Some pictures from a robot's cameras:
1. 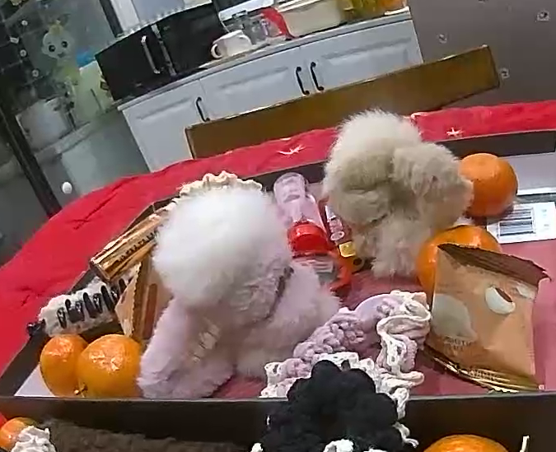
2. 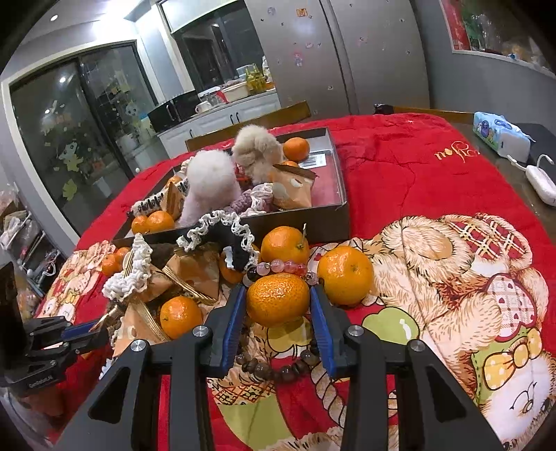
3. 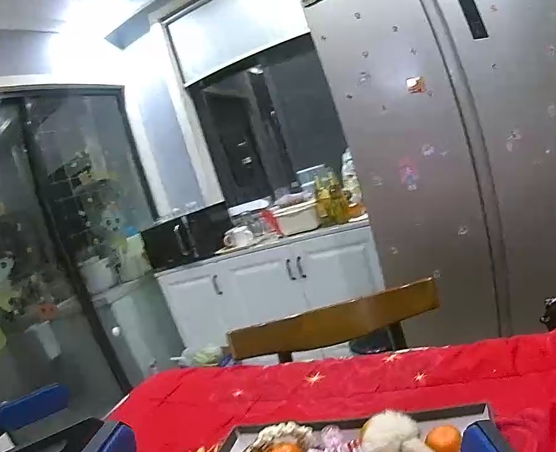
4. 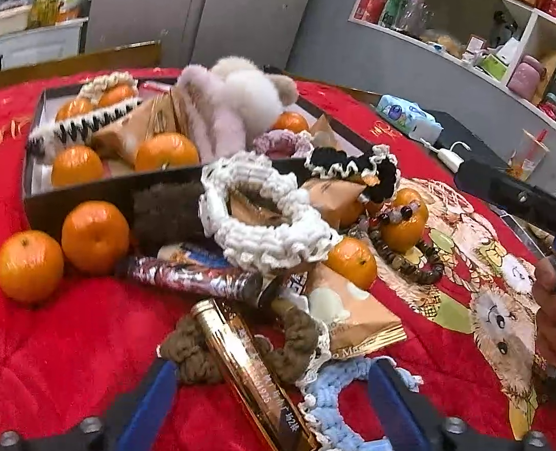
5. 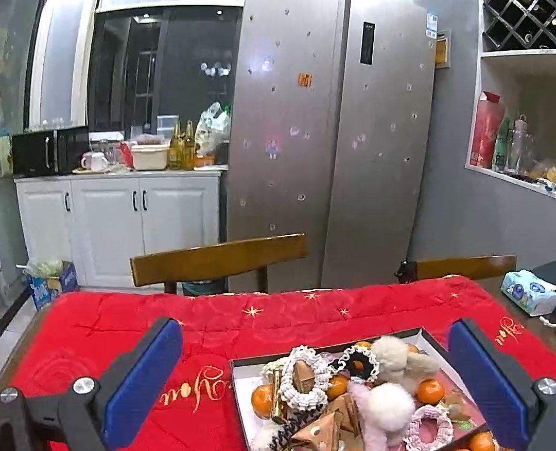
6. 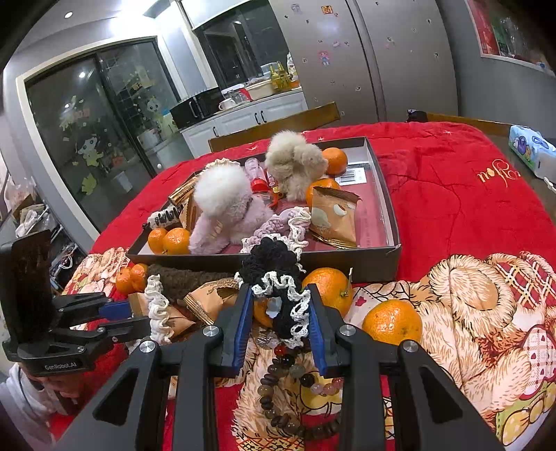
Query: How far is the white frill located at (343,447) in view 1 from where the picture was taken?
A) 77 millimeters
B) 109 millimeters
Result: B
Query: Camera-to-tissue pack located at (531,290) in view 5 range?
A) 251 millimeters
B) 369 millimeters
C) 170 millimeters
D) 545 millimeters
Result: D
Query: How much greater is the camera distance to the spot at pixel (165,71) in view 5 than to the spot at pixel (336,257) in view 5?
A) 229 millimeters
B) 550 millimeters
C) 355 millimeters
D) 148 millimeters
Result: C
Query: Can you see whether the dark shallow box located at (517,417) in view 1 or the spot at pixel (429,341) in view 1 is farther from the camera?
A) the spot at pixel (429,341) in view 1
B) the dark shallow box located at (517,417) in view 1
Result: A
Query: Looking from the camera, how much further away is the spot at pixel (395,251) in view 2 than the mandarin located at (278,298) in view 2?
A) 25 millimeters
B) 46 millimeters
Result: B
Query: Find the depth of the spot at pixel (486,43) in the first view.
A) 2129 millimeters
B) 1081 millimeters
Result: B
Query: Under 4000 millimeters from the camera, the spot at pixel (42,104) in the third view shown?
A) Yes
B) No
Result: A
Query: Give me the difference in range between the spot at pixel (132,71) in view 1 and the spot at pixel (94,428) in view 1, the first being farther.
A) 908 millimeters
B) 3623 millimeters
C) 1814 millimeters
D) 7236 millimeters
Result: C
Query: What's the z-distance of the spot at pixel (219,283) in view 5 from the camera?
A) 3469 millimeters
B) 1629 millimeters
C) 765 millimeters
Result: B
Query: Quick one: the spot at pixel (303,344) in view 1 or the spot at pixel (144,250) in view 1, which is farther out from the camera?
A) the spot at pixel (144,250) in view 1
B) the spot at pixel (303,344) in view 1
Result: A
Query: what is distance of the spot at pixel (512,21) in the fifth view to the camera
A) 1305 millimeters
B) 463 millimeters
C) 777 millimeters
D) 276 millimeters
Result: C
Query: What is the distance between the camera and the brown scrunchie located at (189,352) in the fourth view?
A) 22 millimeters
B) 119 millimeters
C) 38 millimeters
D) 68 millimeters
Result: B
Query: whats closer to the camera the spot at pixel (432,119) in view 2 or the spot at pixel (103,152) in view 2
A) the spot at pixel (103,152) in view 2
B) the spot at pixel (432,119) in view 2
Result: B
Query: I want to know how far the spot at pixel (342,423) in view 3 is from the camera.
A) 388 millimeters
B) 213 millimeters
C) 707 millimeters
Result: A
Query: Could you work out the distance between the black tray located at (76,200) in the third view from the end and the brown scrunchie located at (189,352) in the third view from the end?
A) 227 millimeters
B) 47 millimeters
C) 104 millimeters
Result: C
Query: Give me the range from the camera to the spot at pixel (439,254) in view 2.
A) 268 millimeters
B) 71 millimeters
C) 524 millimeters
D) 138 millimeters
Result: D
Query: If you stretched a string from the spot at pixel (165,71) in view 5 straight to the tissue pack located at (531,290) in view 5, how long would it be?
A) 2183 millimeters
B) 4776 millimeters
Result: A
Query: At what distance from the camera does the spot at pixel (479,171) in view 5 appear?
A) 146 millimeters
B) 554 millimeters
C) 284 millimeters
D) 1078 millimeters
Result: D
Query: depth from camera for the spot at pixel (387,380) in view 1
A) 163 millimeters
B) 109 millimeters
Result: A
